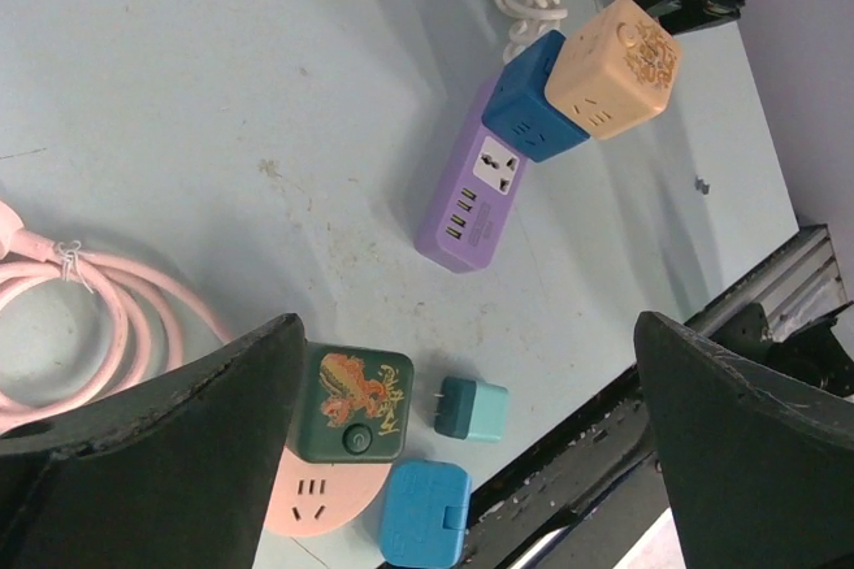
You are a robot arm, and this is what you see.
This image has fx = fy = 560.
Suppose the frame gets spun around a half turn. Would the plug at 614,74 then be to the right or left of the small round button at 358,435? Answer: left
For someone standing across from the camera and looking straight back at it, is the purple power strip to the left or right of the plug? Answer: right
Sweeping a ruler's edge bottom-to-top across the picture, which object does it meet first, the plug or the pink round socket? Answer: the pink round socket
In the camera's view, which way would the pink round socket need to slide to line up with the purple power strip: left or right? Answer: right
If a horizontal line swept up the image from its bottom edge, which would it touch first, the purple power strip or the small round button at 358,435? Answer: the small round button
